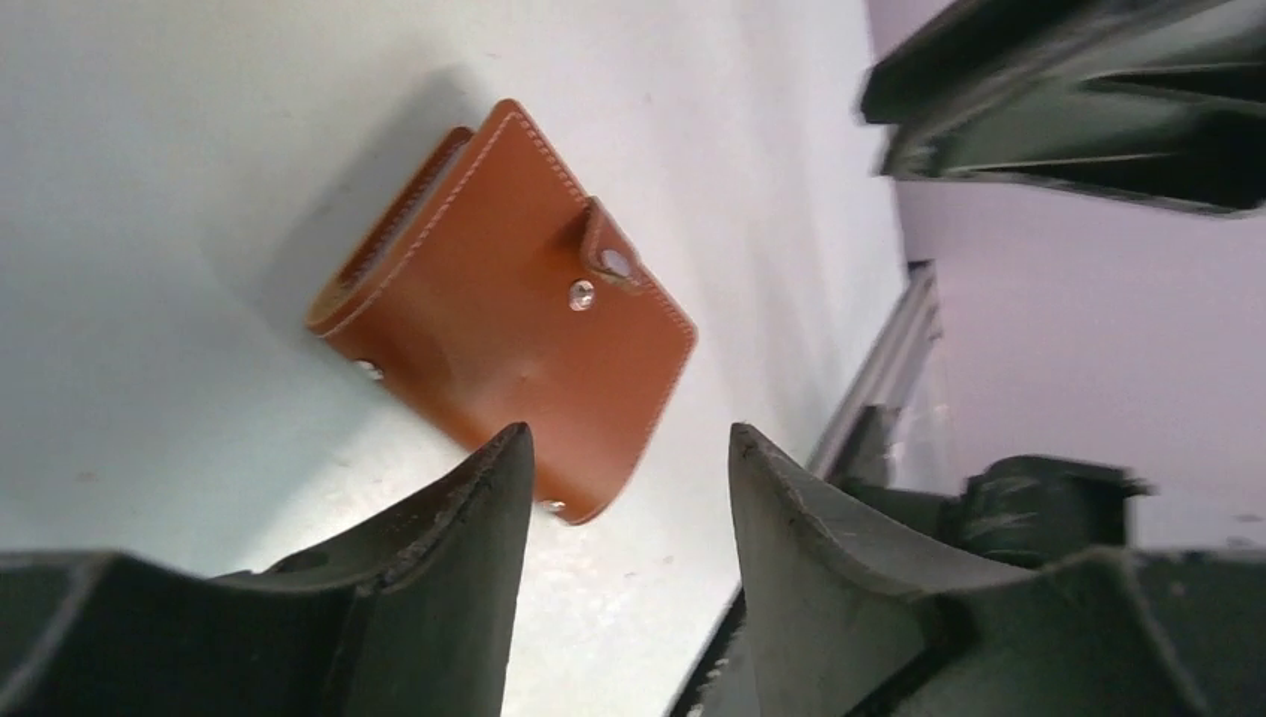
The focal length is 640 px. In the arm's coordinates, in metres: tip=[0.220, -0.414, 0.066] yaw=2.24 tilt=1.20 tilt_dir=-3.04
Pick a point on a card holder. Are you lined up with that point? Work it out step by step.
Card holder: pixel (494, 302)
Going straight down, the gripper lands at: (468, 427)
Gap right in the picture ≈ -0.010 m (measured parallel to the ground, though from here the point appears right of the landing spot)
Gap up in the picture ≈ 0.033 m
Picture right, in the arm's axes = (cos(yaw), sin(yaw)) = (cos(2.24), sin(2.24)) = (-0.620, 0.784)
Picture up, in the arm's axes = (-sin(yaw), cos(yaw)) = (-0.784, -0.620)
Move = gap right * picture right + gap up * picture up = -0.010 * (-0.620, 0.784) + 0.033 * (-0.784, -0.620) = (-0.020, -0.028) m
Target = tip + move = (0.220, -0.414) + (-0.020, -0.028) = (0.200, -0.442) m
Length of the move = sqrt((-0.020)^2 + (-0.028)^2) = 0.034 m
Lined up (within 0.02 m)? 0.034 >= 0.02, so no
